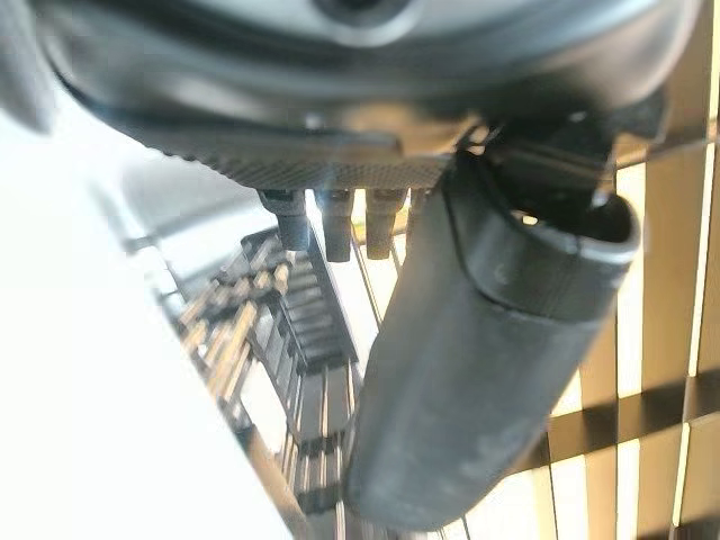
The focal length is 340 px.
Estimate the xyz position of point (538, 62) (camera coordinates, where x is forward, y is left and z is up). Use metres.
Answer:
(0.044, -0.021, 0.028)

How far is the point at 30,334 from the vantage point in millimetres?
83

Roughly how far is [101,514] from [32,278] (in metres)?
0.064

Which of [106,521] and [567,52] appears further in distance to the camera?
[106,521]

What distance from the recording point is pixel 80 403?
0.083 m

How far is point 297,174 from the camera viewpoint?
0.251ft

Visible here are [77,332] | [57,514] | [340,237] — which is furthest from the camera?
[340,237]

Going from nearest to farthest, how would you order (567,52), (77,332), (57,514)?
1. (567,52)
2. (57,514)
3. (77,332)

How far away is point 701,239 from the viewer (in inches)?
27.82

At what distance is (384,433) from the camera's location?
7.3 cm

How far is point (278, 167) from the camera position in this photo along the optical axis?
72mm

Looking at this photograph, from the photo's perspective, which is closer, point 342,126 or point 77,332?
point 342,126

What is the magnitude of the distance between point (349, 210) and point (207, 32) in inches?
3.50

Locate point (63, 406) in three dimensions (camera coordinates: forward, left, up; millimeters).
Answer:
(79, 71, -27)

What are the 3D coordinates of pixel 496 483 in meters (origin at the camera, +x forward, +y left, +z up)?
(0.070, -0.024, -0.040)

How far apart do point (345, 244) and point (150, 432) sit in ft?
0.312

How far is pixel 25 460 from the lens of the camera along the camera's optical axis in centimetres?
6.8

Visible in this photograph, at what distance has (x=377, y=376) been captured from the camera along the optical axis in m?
0.071

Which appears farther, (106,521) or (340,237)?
(340,237)

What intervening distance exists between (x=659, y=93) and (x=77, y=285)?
14.6 centimetres

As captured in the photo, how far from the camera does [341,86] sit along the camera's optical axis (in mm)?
48

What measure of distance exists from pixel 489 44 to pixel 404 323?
0.042 m
